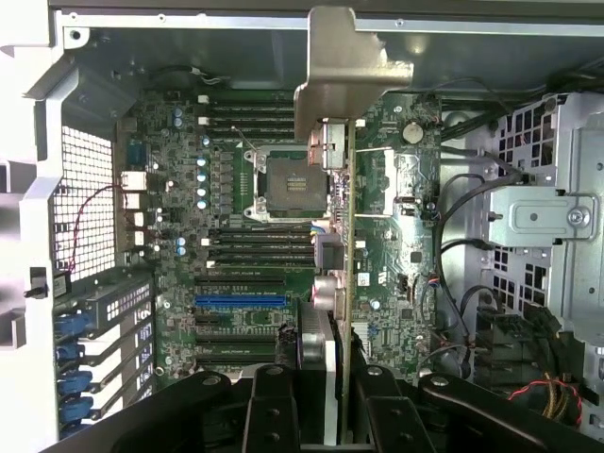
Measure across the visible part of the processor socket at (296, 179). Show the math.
True size: about 4.9 cm
Endpoints: (295, 209), (297, 159)
Size in the image = sqrt((297 - 295)^2 + (209 - 159)^2) = 50 px
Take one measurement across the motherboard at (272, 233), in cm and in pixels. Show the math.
True size: about 28.4 cm
Endpoints: (144, 239), (432, 227)
Size in the image = sqrt((432 - 144)^2 + (239 - 227)^2) = 288 px
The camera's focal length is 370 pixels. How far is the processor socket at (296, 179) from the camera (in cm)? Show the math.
Distance = focal length * true size / size in the image = 370 * 4.9 / 50 = 36.3 cm
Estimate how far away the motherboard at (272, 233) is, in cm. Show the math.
Distance = focal length * true size / size in the image = 370 * 28.4 / 288 = 36.5 cm
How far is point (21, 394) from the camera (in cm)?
39.5
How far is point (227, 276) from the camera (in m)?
0.370
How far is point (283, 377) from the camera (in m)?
0.102
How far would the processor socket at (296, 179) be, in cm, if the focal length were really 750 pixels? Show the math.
Distance = focal length * true size / size in the image = 750 * 4.9 / 50 = 73.5 cm
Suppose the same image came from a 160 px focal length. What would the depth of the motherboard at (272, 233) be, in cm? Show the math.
Distance = focal length * true size / size in the image = 160 * 28.4 / 288 = 15.8 cm
